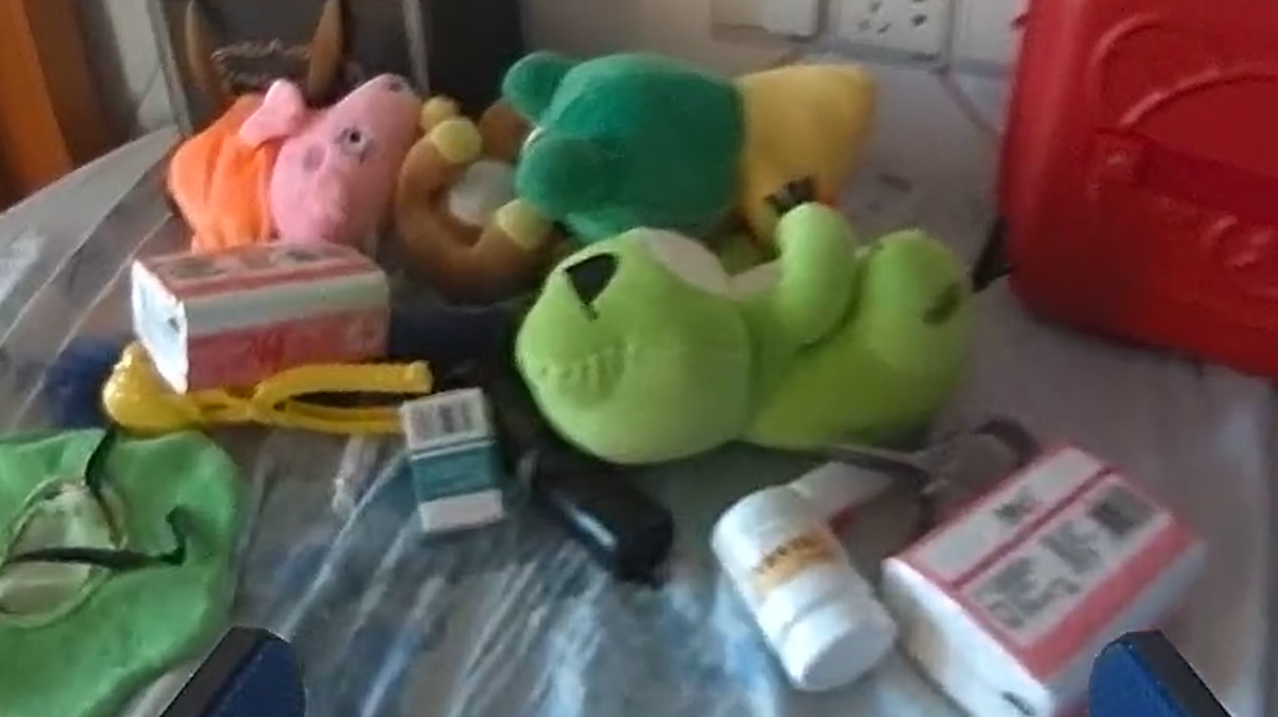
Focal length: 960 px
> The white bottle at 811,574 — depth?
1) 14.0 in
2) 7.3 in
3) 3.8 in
1) 14.0 in
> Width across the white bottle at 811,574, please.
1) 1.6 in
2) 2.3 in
1) 1.6 in
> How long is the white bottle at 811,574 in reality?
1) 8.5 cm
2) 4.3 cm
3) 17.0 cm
1) 8.5 cm
